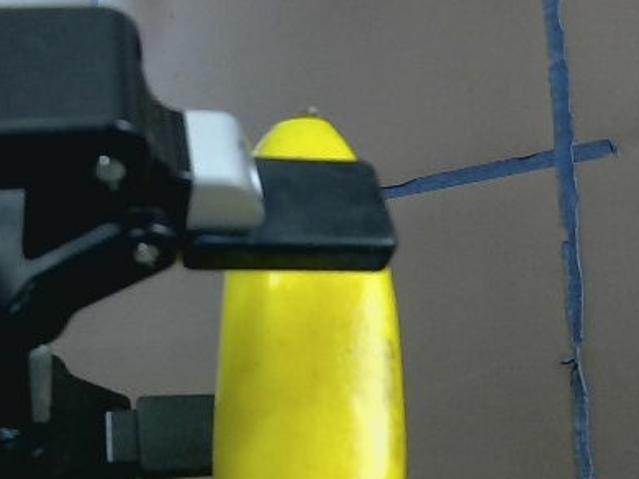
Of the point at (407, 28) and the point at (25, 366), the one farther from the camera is the point at (407, 28).
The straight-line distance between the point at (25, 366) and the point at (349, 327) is 0.067 m.
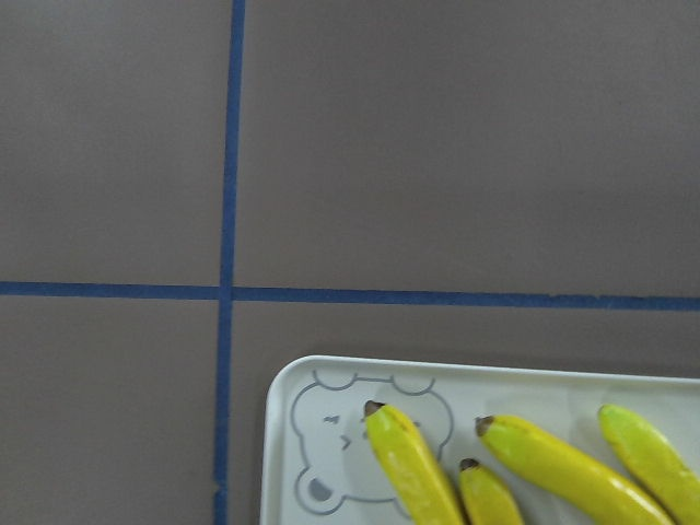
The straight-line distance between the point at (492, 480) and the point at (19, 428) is 0.333 m.
